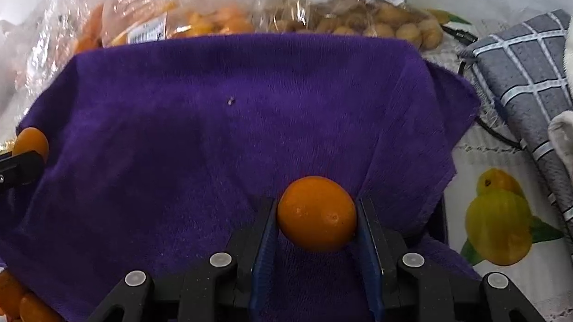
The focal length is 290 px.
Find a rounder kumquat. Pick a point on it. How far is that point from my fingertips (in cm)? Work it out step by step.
Where the fingertips would meet: at (319, 211), depth ≈ 12.9 cm
Rounder kumquat: at (317, 219), depth ≈ 10.2 cm
Ahead = object depth - fingertip depth = 10.2 - 12.9 = -2.7 cm
Right of the fingertips ≈ -0.1 cm
Down from the fingertips ≈ -0.5 cm
Distance = √(ahead² + right² + down²) = √((-2.7)² + (-0.1)² + (-0.5)²) = 2.7 cm
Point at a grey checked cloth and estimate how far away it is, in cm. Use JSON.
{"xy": [538, 115], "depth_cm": 14.3}
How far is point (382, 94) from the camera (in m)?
0.182
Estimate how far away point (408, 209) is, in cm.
12.3
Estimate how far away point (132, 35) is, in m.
0.233
